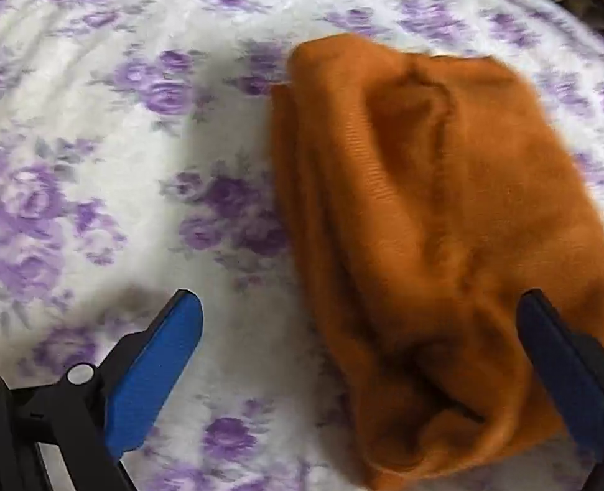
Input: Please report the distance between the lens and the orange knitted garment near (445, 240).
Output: About 12.2 cm.
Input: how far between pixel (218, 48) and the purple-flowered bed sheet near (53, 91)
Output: About 9.4 cm.
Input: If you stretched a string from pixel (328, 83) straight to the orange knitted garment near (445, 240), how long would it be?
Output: About 7.2 cm.
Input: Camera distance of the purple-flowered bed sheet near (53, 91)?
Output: About 13.4 cm.
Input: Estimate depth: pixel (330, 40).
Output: About 14.4 cm.
